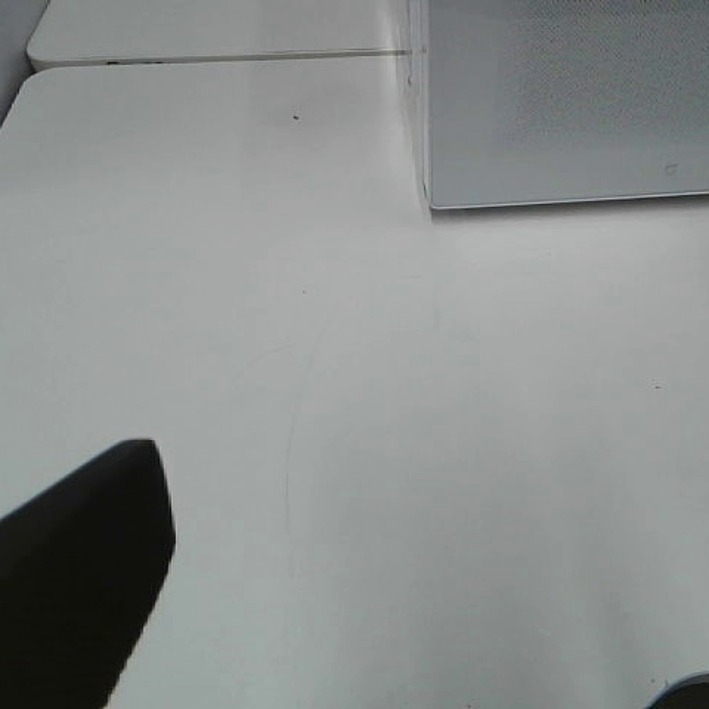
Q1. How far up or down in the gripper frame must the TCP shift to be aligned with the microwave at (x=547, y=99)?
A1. 0.040 metres up

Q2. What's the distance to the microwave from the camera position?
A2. 0.460 metres

